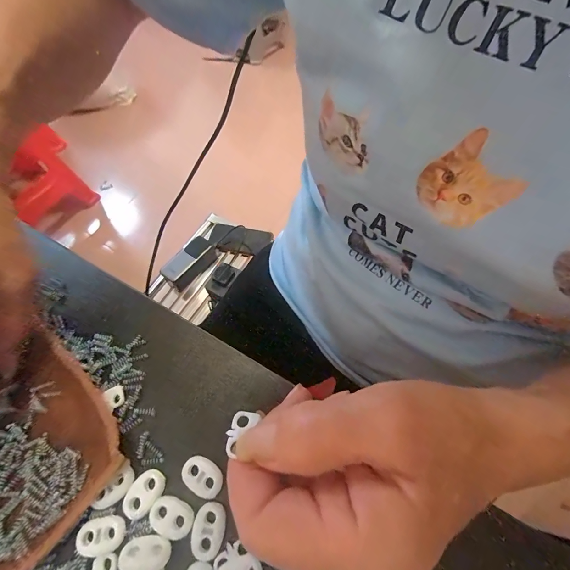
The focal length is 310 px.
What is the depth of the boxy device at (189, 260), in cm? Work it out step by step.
Edge pixels: (169, 282), (211, 243)
True size ≈ 13.6 cm
Apparent size = √((211 − 169)² + (282 − 243)²) = 57 px
Depth = focal length × true size ÷ apparent size = 310 × 13.6 ÷ 57 = 74.0 cm
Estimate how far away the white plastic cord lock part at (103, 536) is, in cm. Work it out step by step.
Edge pixels: (76, 535), (125, 535)
True size ≈ 2.4 cm
Apparent size = 125 − 76 = 49 px
Depth = focal length × true size ÷ apparent size = 310 × 2.4 ÷ 49 = 15.2 cm
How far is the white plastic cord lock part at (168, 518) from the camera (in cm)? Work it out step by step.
Edge pixels: (149, 518), (194, 518)
True size ≈ 2.2 cm
Apparent size = 194 − 149 = 45 px
Depth = focal length × true size ÷ apparent size = 310 × 2.2 ÷ 45 = 15.2 cm
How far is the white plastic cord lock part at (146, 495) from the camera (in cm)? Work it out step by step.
Edge pixels: (161, 472), (125, 516)
True size ≈ 2.9 cm
Apparent size = √((161 − 125)² + (516 − 472)²) = 57 px
Depth = focal length × true size ÷ apparent size = 310 × 2.9 ÷ 57 = 15.8 cm
